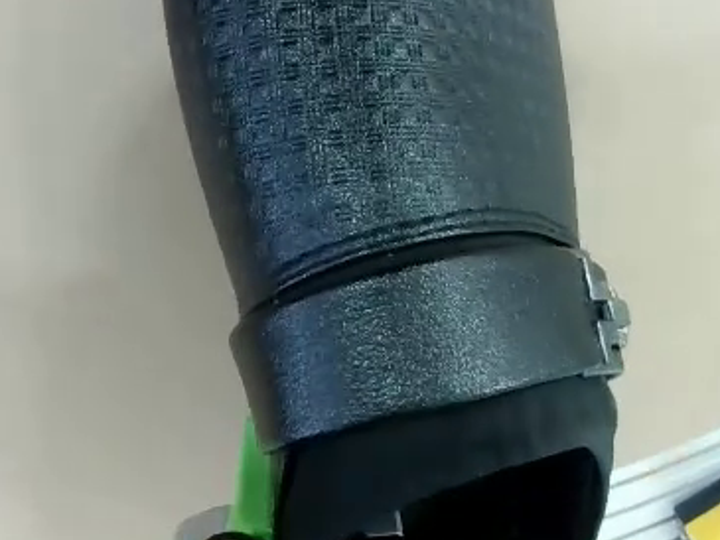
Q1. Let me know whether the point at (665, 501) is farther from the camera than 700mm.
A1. no

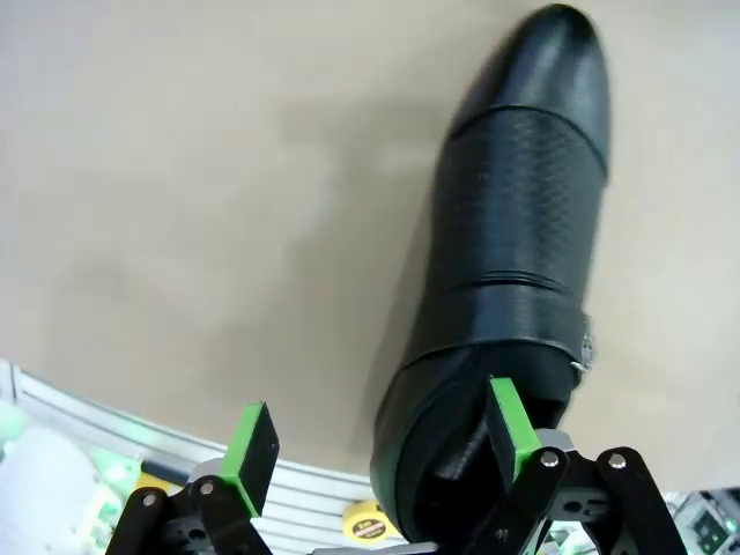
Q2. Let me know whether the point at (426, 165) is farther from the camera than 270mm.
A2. no

